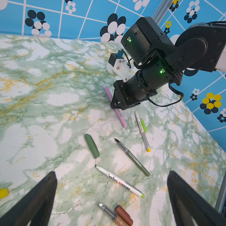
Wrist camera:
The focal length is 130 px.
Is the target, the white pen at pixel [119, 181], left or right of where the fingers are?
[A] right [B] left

A

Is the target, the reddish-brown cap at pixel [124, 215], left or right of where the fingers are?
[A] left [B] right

B

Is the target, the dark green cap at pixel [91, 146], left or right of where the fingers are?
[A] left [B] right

A

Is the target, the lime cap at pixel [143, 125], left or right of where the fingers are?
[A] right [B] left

A

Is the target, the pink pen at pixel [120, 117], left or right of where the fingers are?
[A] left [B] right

B

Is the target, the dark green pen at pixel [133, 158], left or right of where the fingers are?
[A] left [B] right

B

